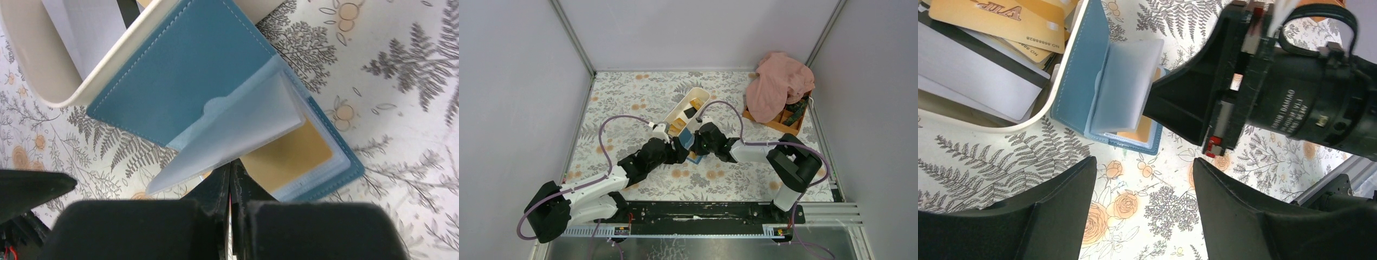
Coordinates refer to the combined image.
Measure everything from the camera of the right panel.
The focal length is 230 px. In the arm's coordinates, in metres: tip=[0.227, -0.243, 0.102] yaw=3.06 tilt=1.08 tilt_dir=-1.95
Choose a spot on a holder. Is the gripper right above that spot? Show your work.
Holder: pixel (1080, 75)
Spot straight below the gripper: (1100, 162)
Error right in the image ≈ -0.034 m
Error up in the image ≈ 0.064 m
Image right, in the arm's axes = (cos(yaw), sin(yaw)) = (cos(3.06), sin(3.06)) = (-0.997, 0.082)
Image up, in the arm's axes = (-sin(yaw), cos(yaw)) = (-0.082, -0.997)
Move = error right · image right + error up · image up = -0.034 · (-0.997, 0.082) + 0.064 · (-0.082, -0.997) = (0.029, -0.067) m
Target = tip + move = (0.227, -0.243) + (0.029, -0.067) = (0.256, -0.310) m
Distance to move = √(0.029² + (-0.067)²) = 0.073 m
Lined up (within 0.02 m)? 0.073 ≥ 0.02, so no
